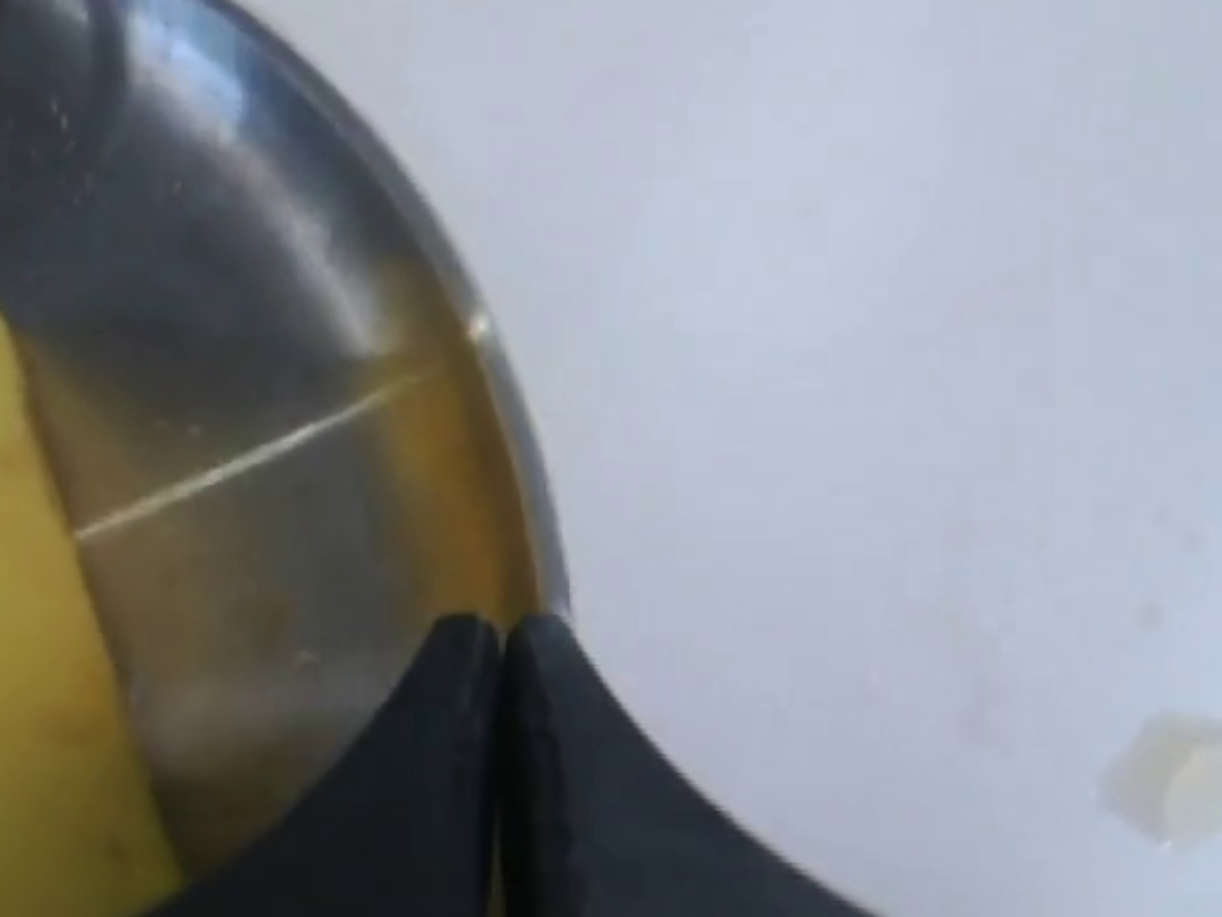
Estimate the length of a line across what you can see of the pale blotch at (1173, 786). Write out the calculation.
True size: about 1.6 cm
Endpoints: (1173, 714), (1173, 847)
Size in pixels = 847 - 714 = 133 px
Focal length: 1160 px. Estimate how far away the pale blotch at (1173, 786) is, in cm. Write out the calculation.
Depth = focal length * true size / size in pixels = 1160 * 1.6 / 133 = 14.0 cm
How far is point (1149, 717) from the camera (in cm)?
14.7
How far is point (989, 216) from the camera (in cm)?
16.5
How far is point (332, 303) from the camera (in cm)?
16.8
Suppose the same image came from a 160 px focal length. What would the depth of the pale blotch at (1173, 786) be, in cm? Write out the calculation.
Depth = focal length * true size / size in pixels = 160 * 1.6 / 133 = 1.9 cm
